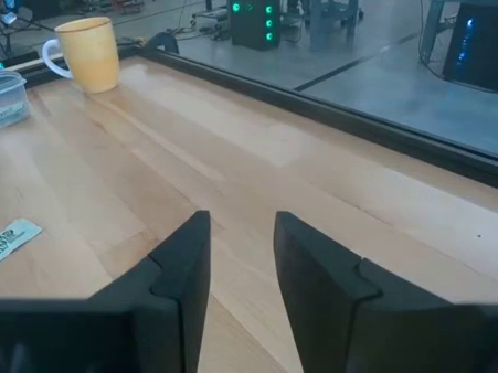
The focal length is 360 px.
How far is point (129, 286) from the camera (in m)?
0.062
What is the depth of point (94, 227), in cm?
31.8
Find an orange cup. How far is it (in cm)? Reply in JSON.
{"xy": [87, 53], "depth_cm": 54.1}
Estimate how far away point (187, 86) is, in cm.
57.1
